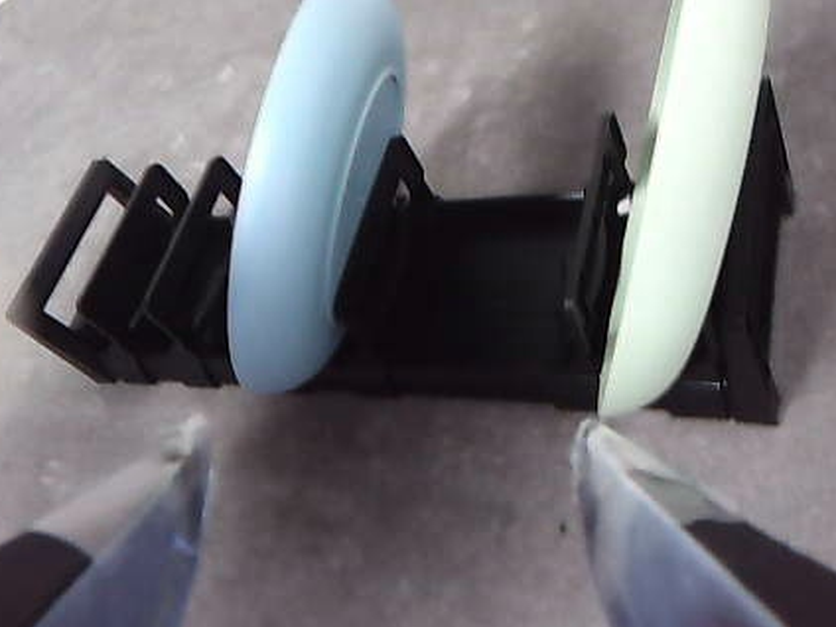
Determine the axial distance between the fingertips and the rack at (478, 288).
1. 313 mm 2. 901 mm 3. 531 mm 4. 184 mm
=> 1. 313 mm
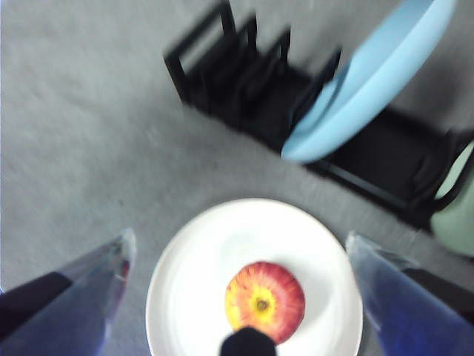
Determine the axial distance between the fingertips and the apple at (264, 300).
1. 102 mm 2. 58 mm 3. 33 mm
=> 1. 102 mm
